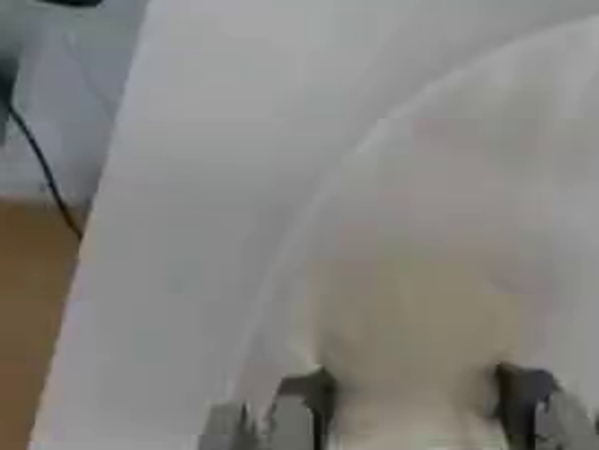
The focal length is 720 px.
**Question:** So how much further back is point (18, 420) than point (475, 167), then? Tell me briefly.
**Answer:** Roughly 778 millimeters.

**Question:** What's the camera depth reading for point (77, 132)? Tell me briefly.
**Answer:** About 803 millimeters.

**Question:** please estimate depth for point (314, 185)
Tell me briefly.
**Answer:** The camera is 262 millimeters from point (314, 185).

**Question:** please estimate depth for point (229, 117)
Tell me briefly.
**Answer:** Approximately 270 millimeters.

